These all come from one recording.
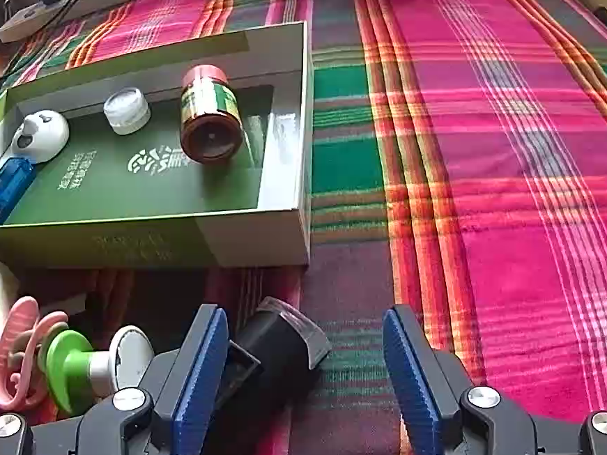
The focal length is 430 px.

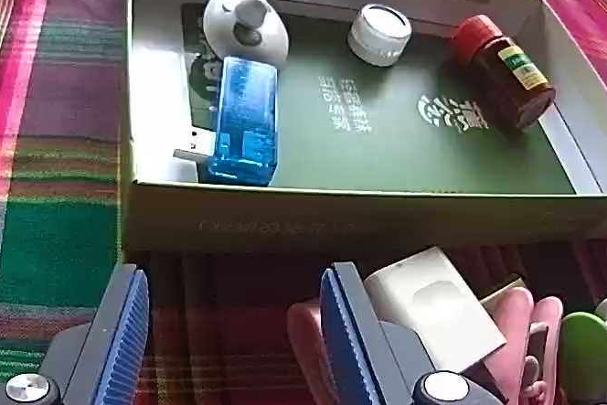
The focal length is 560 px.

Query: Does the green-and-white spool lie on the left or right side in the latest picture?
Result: right
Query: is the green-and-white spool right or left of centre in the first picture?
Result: left
